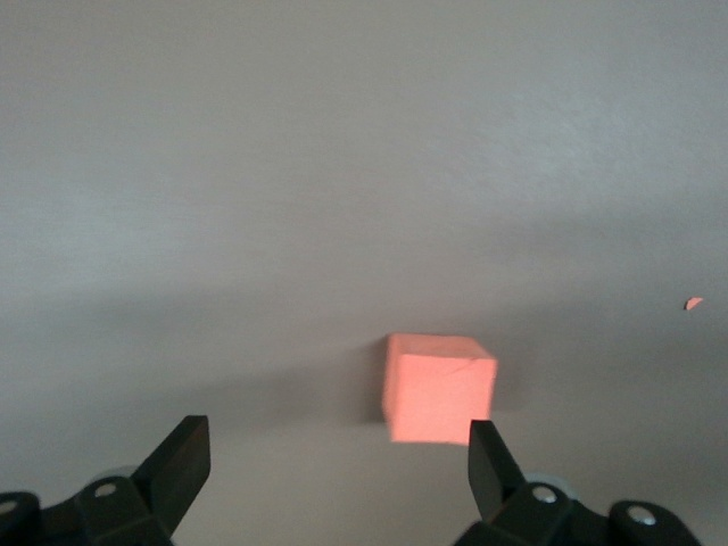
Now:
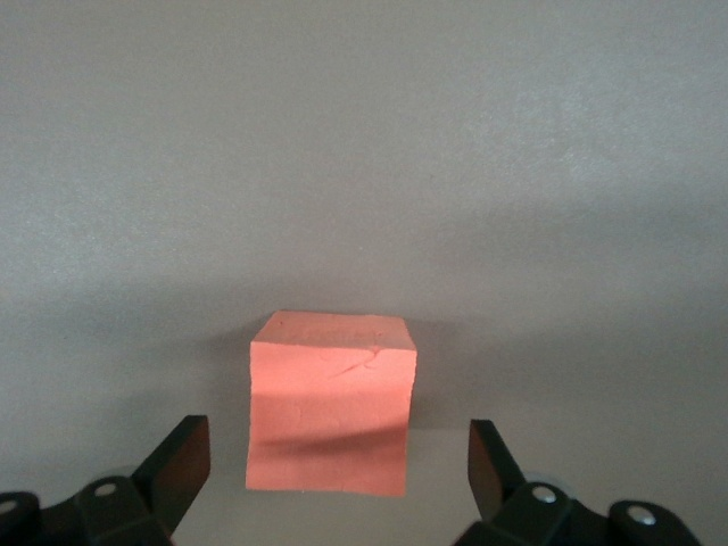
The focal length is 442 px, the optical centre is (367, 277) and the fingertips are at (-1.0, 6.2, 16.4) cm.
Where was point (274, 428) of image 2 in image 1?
[407, 408]
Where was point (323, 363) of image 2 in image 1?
[439, 366]
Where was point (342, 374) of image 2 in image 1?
[453, 374]
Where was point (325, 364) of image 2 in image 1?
[441, 367]
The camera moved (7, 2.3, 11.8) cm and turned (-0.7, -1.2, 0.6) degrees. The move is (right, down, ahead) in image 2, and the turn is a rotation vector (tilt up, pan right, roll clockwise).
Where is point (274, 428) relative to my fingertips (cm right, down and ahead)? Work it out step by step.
In image 1: (407, 408)
Lens distortion: small
With the camera's turn undone = (407, 408) rotated by (0.7, 1.2, -0.6) degrees = (418, 402)
Shift in x = 418 − 274 = 144 px
Pixels from centre = 418 − 367 = 51 px
Depth = (focal length × move right − pixels from centre × move ahead) / shift = (442 × 7 − 51 × 11.8) / 144 = (3094 − 601.8) / 144 = 2492.2 / 144 = 17.3 cm
Right of the camera = (x − centre x) × depth / focal length = (274 − 367) × 17.3 / 442 = -3.6 cm
Down from the camera = (y − centre y) × depth / focal length = (428 − 277) × 17.3 / 442 = 5.9 cm
Offset = (right, down, depth) − fingertips = (-3.6, 5.9, 17.3) − (-1.0, 6.2, 16.4) = (-2.6, -0.3, 0.9) cm
Would the fingertips close on that exact spot? maybe
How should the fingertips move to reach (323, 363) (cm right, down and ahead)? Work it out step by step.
In image 1: (439, 366)
Lens distortion: small
With the camera's turn undone = (439, 366) rotated by (0.7, 1.2, -0.6) degrees = (449, 360)
Shift in x = 449 − 323 = 126 px
Pixels from centre = 449 − 367 = 82 px
Depth = (focal length × move right − pixels from centre × move ahead) / shift = (442 × 7 − 82 × 11.8) / 126 = (3094 − 967.6) / 126 = 2126.4 / 126 = 16.9 cm
Right of the camera = (x − centre x) × depth / focal length = (323 − 367) × 16.9 / 442 = -1.7 cm
Down from the camera = (y − centre y) × depth / focal length = (363 − 277) × 16.9 / 442 = 3.3 cm
Offset = (right, down, depth) − fingertips = (-1.7, 3.3, 16.9) − (-1.0, 6.2, 16.4) = (-0.7, -2.9, 0.5) cm
Would the fingertips close on that exact spot? no
